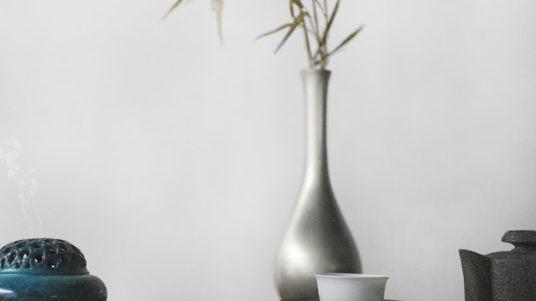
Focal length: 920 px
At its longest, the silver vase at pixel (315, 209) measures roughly 217 millimeters.
